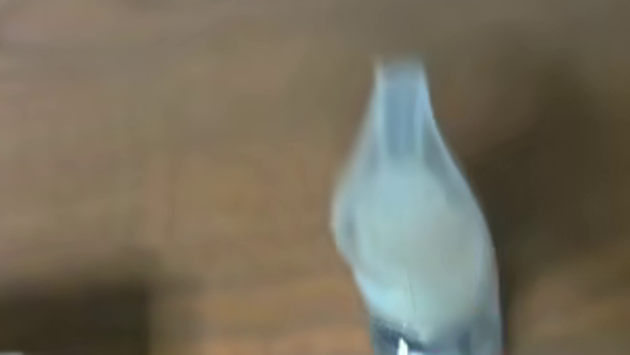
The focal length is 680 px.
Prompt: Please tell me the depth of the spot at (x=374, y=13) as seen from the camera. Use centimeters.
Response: about 39.3 cm

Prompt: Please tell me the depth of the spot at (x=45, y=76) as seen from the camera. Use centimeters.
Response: about 43.9 cm

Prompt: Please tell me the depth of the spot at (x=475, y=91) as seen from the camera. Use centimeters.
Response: about 35.6 cm

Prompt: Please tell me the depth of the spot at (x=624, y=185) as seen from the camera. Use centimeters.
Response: about 31.4 cm

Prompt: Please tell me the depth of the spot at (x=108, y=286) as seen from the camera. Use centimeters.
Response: about 37.0 cm

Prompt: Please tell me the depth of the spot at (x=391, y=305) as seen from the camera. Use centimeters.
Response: about 18.0 cm

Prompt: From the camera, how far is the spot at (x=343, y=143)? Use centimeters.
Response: about 36.5 cm

